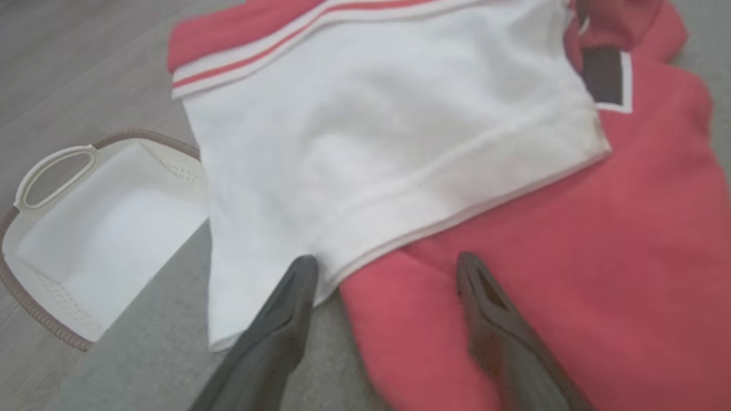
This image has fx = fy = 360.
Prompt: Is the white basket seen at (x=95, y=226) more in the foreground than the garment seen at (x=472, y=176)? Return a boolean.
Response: false

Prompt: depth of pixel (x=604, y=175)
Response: 8.2 cm, roughly.

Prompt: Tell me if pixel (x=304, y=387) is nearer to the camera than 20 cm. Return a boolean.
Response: true

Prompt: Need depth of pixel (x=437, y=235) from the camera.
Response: Looks like 9.5 cm.

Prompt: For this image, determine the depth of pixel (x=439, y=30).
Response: Close to 9.8 cm.

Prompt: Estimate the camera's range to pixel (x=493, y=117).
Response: 8.6 cm from the camera.

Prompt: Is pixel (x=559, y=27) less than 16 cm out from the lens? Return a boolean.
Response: true

